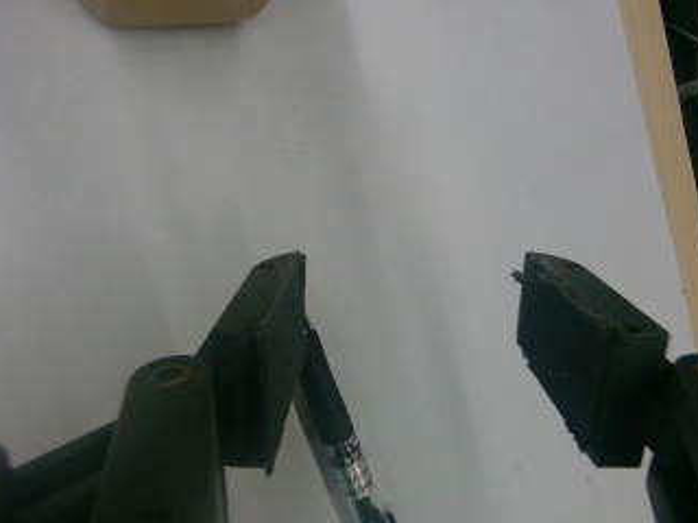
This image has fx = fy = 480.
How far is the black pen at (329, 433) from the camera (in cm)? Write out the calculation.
Physical size ≈ 1.5 cm
Edges: (310, 441), (351, 425)
Size in the image = √((351 - 310)² + (441 - 425)²) = 44 px
Distance = focal length · physical size / size in the image = 480 · 1.5 / 44 = 16.4 cm
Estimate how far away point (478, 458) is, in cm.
19.5
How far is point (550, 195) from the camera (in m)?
0.231
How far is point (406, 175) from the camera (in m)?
0.187
